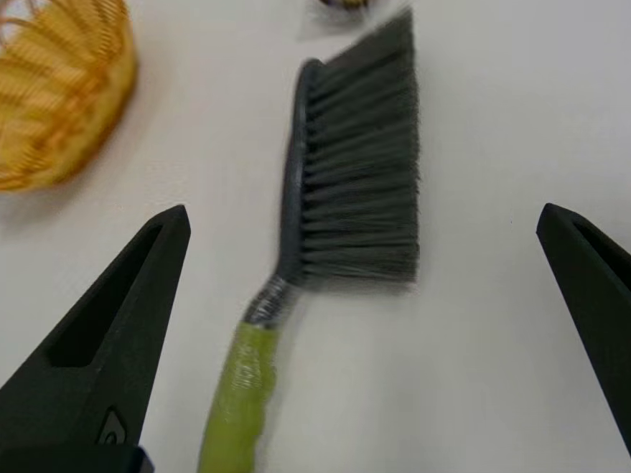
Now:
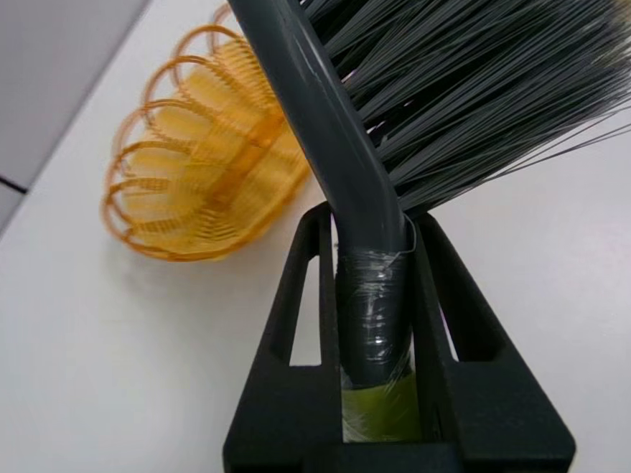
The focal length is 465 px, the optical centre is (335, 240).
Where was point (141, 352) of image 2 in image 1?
out of view
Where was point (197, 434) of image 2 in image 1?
[18, 343]
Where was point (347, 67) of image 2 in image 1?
moved
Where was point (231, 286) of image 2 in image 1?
[56, 219]
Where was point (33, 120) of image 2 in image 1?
out of view
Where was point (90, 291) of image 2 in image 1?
out of view
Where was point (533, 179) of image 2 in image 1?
hidden
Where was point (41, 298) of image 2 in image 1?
out of view
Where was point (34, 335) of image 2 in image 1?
out of view
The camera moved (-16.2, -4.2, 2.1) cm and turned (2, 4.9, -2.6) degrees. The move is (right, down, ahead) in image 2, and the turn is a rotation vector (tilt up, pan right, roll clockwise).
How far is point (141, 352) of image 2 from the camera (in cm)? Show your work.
Same point in image 1: out of view, so can't triangulate
Estimated depth ≈ 28.9 cm
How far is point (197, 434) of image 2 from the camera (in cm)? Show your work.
Same point in image 1: (18, 343)
Lens distortion: small
Corrected for the turn = (18, 343) rotated by (-2, -4.9, 2.6) degrees = (-52, 351)
Disparity in x = -52 − 197 = -249 px
Pixels from centre = -52 − 335 = -387 px
Depth = (focal length × move right − pixels from centre × move ahead) ÷ disparity = (465 × (-16.2) − (-387) × 2.1) ÷ (-249) = (-7533 − (-812.7)) ÷ (-249) = -6720.3 ÷ (-249) = 27.0 cm
